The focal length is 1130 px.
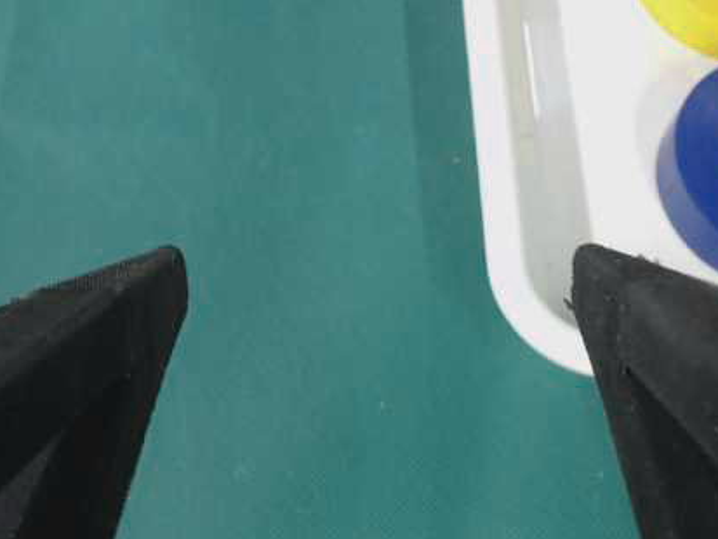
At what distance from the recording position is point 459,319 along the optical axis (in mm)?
326

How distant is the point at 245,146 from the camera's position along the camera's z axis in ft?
1.133

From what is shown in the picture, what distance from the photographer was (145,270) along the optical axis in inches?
5.47

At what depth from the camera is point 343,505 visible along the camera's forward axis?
30.2 cm

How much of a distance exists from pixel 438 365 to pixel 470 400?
0.043 feet

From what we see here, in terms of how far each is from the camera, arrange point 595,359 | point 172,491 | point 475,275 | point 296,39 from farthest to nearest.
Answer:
point 296,39, point 475,275, point 172,491, point 595,359

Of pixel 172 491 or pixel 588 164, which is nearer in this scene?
pixel 172 491

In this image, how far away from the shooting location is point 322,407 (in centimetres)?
31.2

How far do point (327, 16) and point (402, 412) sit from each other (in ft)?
0.445

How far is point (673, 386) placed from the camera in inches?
4.43

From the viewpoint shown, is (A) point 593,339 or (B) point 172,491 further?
(B) point 172,491

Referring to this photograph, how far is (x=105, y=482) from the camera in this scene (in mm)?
128

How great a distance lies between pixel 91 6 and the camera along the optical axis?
36.3 centimetres

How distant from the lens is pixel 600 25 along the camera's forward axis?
0.373 m

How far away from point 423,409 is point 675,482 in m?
0.191

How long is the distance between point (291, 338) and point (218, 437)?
0.113ft

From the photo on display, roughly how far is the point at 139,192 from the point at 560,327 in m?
0.132

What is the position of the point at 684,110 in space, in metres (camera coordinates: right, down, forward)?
(0.099, -0.048, 0.340)

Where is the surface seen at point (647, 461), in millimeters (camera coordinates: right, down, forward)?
(32, 22, 126)

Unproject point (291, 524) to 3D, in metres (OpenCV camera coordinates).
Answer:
(-0.018, 0.067, 0.299)

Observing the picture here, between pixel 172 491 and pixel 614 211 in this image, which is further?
pixel 614 211

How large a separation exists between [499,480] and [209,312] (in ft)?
0.307

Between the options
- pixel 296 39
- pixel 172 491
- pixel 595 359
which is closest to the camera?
pixel 595 359
